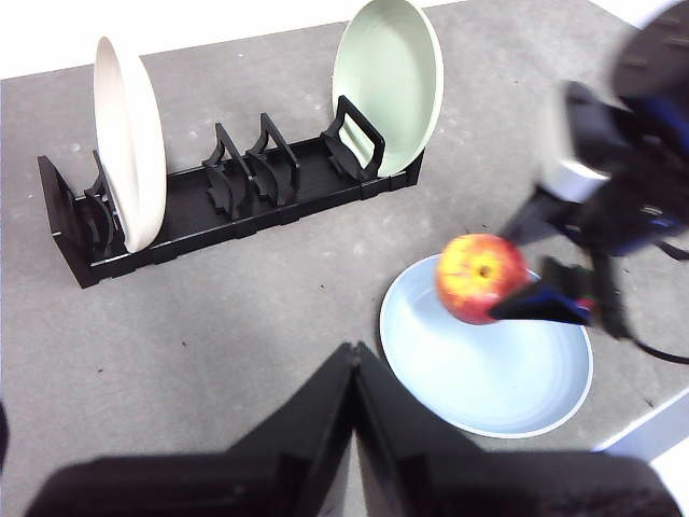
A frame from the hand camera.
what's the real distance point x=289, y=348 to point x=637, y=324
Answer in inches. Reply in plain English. Close to 14.1 inches.
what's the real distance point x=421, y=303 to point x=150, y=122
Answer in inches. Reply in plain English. Close to 11.8 inches.
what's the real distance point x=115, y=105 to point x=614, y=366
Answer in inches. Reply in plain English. Close to 22.0 inches.
